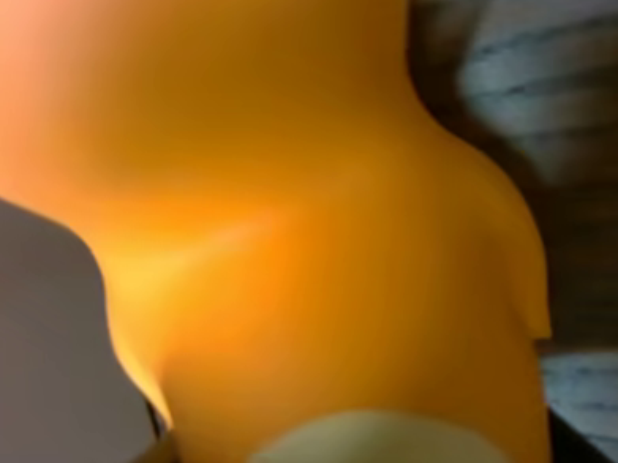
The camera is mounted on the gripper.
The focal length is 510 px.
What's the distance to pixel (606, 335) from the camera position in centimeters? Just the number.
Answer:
9.7
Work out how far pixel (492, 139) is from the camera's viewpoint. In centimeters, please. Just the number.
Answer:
9.5
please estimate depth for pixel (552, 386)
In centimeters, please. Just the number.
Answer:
10.6
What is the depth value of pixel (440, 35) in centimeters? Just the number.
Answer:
9.3
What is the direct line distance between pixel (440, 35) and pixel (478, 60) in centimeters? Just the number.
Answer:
0.9
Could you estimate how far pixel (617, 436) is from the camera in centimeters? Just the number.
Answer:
10.3
